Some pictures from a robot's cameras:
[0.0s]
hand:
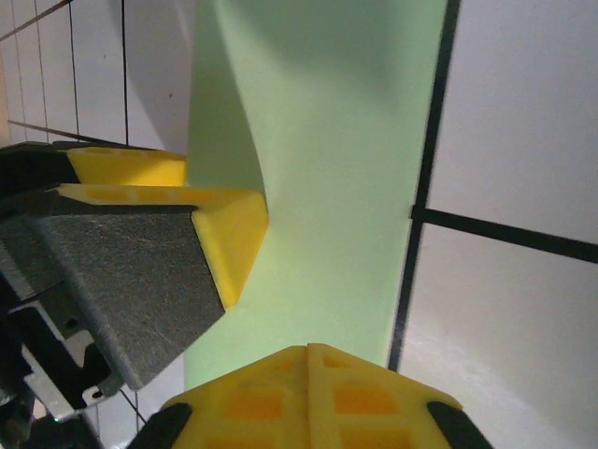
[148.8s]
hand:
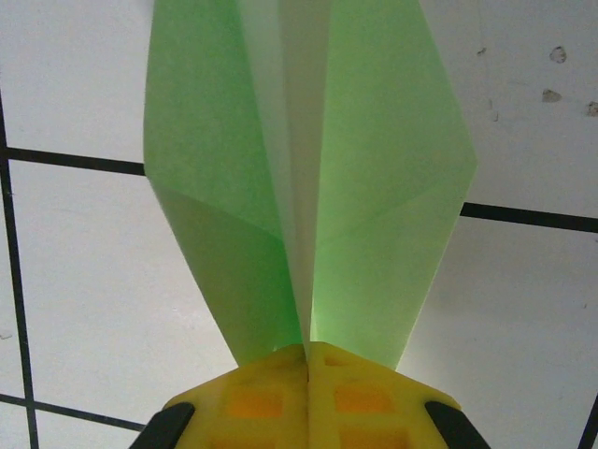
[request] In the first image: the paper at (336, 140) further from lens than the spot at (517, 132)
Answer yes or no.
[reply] yes
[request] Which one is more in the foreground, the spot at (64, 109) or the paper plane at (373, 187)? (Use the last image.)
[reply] the paper plane at (373, 187)
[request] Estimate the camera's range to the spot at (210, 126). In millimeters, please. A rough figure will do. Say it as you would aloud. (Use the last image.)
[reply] seventy-nine millimetres
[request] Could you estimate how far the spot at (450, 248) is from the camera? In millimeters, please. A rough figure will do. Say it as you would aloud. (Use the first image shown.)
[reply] ninety-seven millimetres
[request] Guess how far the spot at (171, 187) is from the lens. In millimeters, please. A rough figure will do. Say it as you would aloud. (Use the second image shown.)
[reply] eighty millimetres
